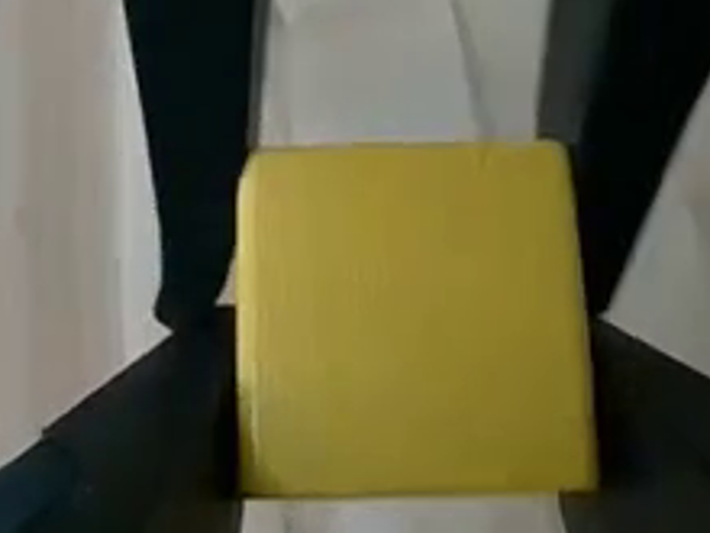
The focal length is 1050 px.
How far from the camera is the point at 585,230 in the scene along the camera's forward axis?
0.100 m

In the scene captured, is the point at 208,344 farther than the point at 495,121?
No

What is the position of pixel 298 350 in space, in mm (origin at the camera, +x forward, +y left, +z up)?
(88, 5, -7)

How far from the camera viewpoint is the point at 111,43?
26.2cm

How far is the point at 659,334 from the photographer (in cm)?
22.8

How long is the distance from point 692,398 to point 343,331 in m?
0.028

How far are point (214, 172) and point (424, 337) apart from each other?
0.025 metres

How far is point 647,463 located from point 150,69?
0.052m

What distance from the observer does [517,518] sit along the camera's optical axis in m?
0.218

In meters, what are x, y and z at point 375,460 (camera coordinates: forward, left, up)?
(0.087, -0.002, -0.016)

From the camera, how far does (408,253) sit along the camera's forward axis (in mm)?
89

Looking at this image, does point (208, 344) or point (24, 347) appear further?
point (24, 347)

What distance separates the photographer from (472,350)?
0.088 m

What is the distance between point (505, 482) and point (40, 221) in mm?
185

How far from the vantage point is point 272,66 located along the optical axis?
25.6cm

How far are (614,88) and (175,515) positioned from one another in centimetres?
5.2

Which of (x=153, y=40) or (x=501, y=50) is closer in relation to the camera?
(x=153, y=40)

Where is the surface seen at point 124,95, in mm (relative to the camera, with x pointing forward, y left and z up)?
(257, 58, 43)

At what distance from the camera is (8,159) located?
9.97 inches

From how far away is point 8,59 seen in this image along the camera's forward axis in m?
0.263

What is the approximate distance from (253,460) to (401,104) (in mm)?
174
